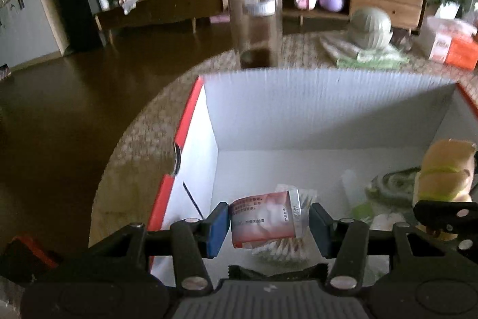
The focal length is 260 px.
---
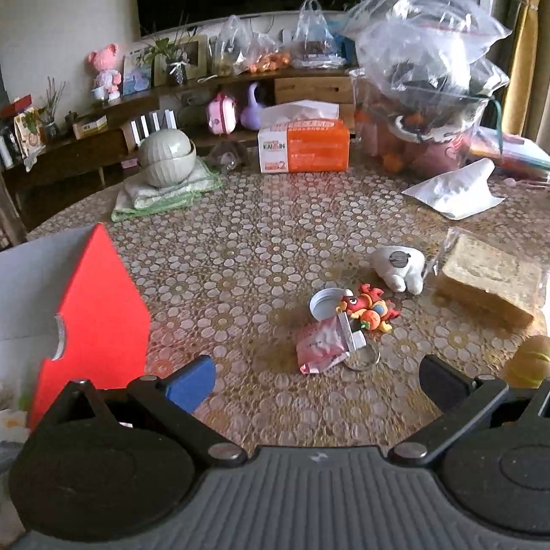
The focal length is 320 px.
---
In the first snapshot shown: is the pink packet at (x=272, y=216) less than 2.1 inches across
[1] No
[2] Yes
2
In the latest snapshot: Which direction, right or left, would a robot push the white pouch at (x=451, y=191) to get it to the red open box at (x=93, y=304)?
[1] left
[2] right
1
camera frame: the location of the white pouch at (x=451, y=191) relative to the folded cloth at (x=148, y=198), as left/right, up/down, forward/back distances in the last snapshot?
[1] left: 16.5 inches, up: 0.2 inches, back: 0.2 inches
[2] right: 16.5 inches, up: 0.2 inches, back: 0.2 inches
2
